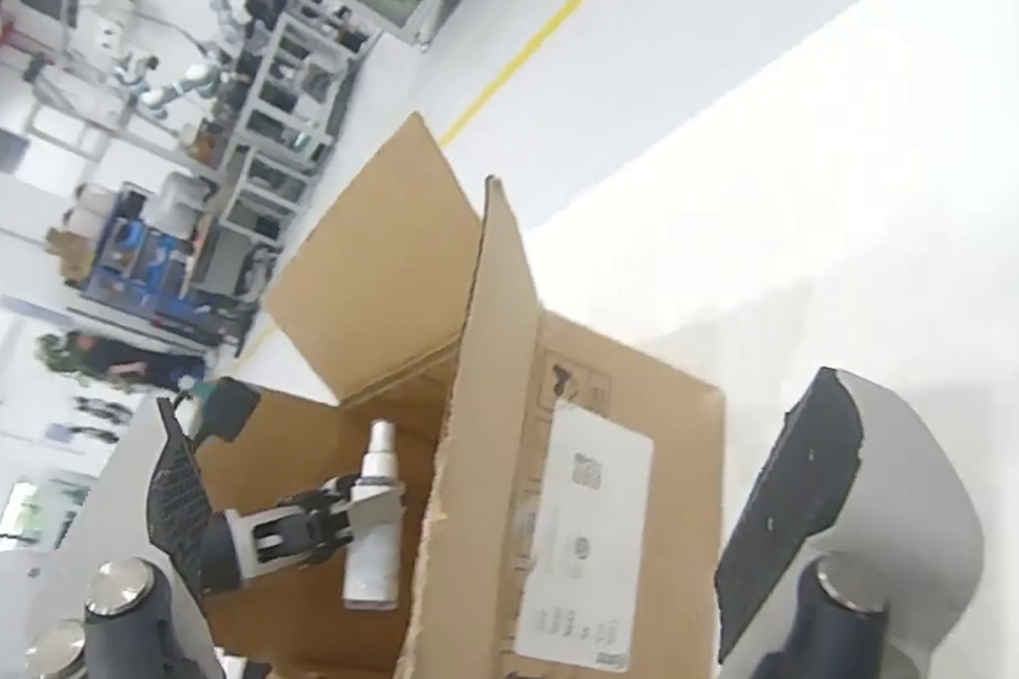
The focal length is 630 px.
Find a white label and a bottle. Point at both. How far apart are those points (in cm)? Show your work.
White label: at (592, 510), depth ≈ 31.0 cm
Bottle: at (377, 553), depth ≈ 45.1 cm
Difference across the image ≈ 14.3 cm
Depth difference = 45.1 − 31.0 = 14.1 cm
Distance = √(difference across the image² + depth difference²) = √(14.3² + 14.1²) = 20.1 cm
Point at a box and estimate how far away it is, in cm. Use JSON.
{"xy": [411, 307], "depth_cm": 43.6}
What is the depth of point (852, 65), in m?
0.402
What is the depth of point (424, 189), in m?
0.374
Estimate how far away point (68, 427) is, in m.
6.131
